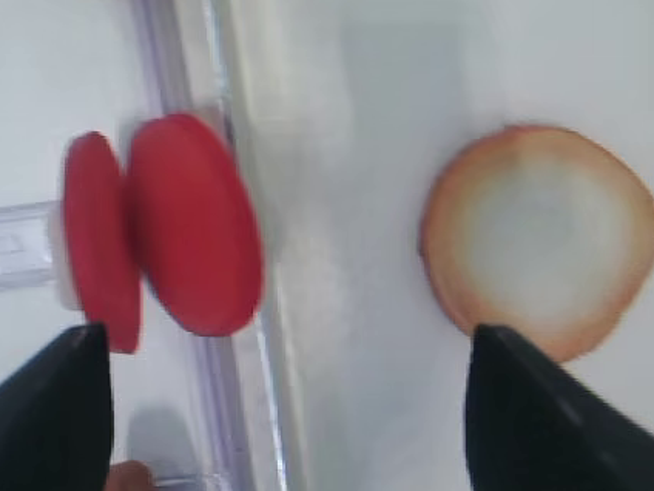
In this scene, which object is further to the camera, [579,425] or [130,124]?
[130,124]

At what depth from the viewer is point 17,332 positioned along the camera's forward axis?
0.32 metres

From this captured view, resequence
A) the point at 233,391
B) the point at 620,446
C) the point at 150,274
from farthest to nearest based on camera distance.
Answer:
the point at 233,391 > the point at 150,274 > the point at 620,446

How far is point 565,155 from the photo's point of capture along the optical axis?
1.019 feet

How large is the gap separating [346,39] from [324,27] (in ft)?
0.03

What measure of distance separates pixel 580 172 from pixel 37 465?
0.877ft

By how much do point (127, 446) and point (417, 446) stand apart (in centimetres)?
12.7

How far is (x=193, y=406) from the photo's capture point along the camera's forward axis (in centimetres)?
33.4

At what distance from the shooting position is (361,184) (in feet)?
1.05

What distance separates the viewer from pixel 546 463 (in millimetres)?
92

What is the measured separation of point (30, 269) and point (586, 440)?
0.28 metres

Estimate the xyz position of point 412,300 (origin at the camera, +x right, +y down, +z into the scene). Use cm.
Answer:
(3.7, 2.3, 33.3)

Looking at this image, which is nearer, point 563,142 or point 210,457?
point 563,142

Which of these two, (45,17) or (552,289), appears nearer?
(45,17)

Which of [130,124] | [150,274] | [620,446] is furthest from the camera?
[130,124]

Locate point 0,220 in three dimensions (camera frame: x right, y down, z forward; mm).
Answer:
(-136, -10, 310)

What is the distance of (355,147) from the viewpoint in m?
0.32

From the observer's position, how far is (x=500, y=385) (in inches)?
4.12

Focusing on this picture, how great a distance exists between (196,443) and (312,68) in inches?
6.71

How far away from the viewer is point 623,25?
31.7 cm

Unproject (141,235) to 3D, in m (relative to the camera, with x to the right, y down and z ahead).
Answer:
(-0.068, -0.004, 0.276)

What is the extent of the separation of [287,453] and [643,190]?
0.19m

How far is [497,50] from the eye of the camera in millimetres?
315
